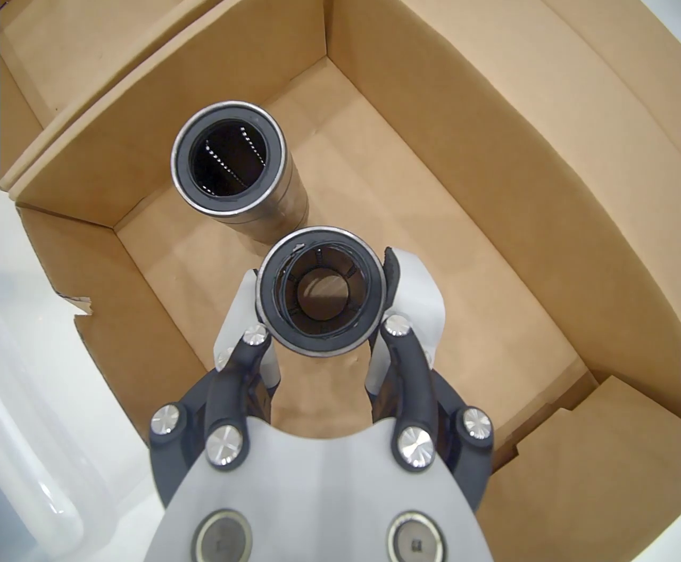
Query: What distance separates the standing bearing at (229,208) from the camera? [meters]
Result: Around 0.106 meters
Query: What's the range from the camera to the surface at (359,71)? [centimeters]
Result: Around 16.4 centimeters
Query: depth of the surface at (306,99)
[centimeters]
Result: Around 17.9 centimeters
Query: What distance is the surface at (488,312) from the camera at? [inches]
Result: Around 6.4 inches
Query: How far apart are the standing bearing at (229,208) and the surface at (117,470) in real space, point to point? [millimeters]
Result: Around 221 millimeters
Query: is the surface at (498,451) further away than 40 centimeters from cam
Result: No
